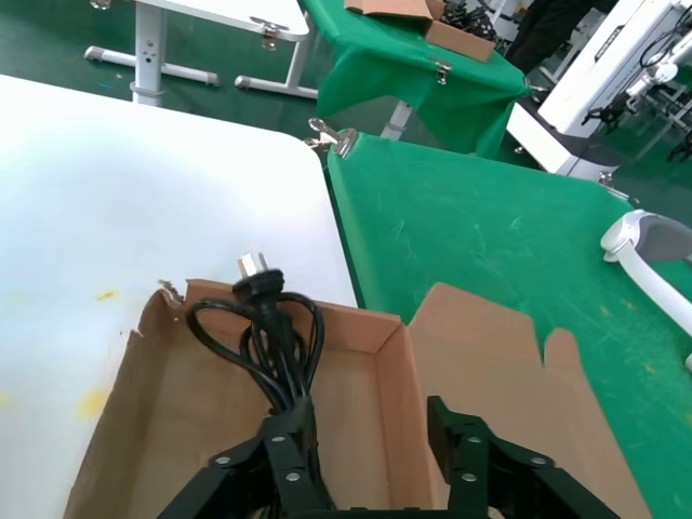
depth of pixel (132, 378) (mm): 256
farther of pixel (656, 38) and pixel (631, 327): pixel (656, 38)
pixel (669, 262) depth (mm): 595
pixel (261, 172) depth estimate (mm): 484
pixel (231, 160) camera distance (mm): 479
